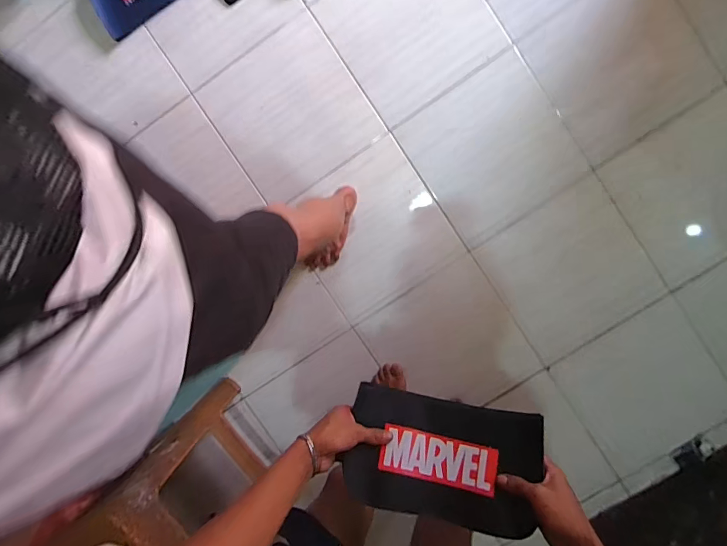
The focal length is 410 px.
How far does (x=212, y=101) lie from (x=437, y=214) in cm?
71.4

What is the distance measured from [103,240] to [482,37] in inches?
42.81

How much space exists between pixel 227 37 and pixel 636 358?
1.476 meters

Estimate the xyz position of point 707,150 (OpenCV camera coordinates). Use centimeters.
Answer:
(94.9, -33.8, 103.6)

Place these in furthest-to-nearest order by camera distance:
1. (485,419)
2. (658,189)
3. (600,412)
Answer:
(600,412) > (658,189) > (485,419)

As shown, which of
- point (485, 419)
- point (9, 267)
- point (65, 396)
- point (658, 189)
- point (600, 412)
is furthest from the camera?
point (600, 412)

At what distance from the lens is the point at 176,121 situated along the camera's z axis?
3.889ft

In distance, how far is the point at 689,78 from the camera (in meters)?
1.008

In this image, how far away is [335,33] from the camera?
1090mm

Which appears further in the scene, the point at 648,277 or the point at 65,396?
the point at 648,277

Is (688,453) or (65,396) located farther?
(688,453)

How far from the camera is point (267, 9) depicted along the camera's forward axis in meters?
1.096

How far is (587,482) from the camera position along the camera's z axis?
3.884 ft

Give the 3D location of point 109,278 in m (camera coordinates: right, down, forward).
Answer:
(-0.143, 0.002, 0.246)

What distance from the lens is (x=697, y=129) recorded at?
3.393 feet

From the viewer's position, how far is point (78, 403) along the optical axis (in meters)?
0.234

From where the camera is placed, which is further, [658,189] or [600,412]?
[600,412]

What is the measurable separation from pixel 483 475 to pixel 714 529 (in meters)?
1.045

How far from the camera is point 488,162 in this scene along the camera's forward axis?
1126 millimetres

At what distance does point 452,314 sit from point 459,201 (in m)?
0.335

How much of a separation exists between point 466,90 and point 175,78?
32.18 inches

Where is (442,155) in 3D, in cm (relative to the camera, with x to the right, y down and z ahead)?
(22.7, -33.6, 112.7)

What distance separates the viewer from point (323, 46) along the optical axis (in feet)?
3.587
